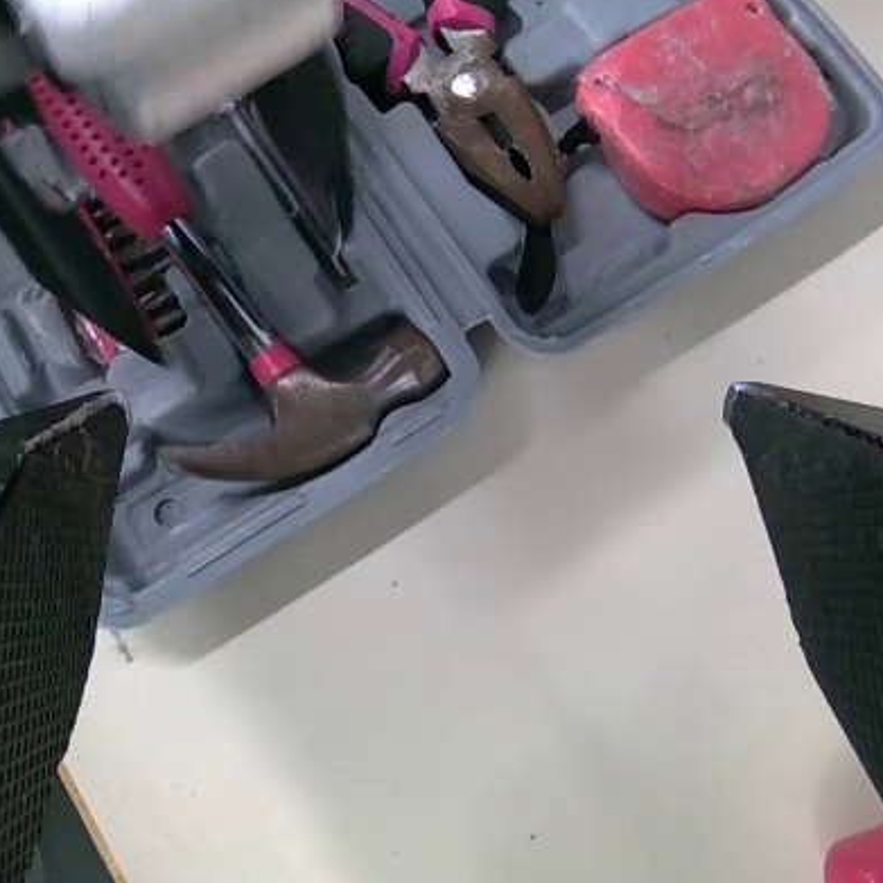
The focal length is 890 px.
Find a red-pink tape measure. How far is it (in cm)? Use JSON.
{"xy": [707, 95], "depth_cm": 23.3}
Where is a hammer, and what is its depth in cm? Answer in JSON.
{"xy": [306, 421], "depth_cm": 22.7}
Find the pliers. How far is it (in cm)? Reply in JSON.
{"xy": [475, 120], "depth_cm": 24.3}
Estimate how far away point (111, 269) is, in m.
0.217
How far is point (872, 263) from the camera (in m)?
0.237
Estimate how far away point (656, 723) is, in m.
0.217
